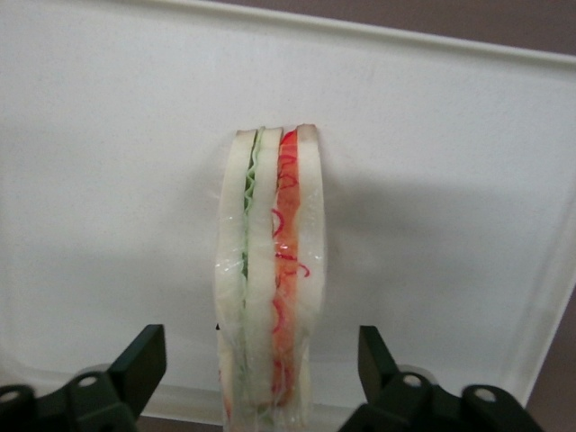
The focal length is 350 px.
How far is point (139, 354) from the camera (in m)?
0.124
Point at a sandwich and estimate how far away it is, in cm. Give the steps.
Pixel: (270, 280)
Endpoints: (214, 278), (325, 278)
Size in pixels = 325 − 214 = 111 px
Physical size ≈ 4.8 cm
Distance from the camera = focal length × physical size / size in pixels = 350 × 4.8 / 111 = 15.1 cm
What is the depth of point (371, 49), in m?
0.188
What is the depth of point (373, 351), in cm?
12.5
